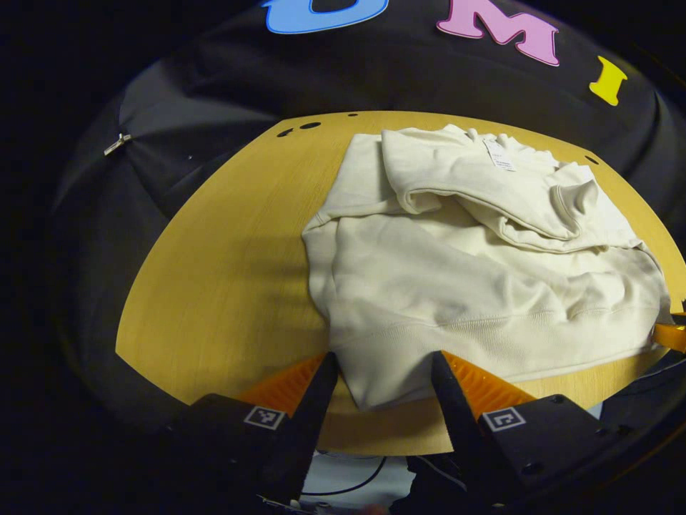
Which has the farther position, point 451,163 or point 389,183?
point 451,163

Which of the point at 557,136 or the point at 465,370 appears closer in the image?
the point at 465,370

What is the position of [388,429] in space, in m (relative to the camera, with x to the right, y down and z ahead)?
(0.020, 0.117, 0.098)

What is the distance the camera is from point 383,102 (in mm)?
472

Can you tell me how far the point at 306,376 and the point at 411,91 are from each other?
65.5 centimetres

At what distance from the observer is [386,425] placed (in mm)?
100

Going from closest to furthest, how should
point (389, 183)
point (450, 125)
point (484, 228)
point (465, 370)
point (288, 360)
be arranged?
point (465, 370) < point (288, 360) < point (484, 228) < point (389, 183) < point (450, 125)

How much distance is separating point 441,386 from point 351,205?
0.19 metres

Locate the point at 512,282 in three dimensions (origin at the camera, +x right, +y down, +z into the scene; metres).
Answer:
(0.120, 0.020, 0.130)

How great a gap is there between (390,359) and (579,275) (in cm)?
20.2

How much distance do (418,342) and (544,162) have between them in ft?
1.45

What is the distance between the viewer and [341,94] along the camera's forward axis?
0.46m

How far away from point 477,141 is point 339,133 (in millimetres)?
272

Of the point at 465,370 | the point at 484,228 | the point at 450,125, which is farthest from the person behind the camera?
the point at 450,125

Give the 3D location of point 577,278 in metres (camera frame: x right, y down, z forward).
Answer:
(0.207, 0.021, 0.122)

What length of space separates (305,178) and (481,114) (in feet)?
1.80

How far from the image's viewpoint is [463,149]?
0.30 metres

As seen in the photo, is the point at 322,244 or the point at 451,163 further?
the point at 451,163

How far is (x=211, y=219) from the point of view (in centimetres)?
27.0

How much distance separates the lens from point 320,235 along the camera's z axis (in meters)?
0.21

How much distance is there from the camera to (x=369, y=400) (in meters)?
0.11

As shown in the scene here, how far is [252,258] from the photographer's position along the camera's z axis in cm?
20.9

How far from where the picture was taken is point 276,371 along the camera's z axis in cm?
13.5
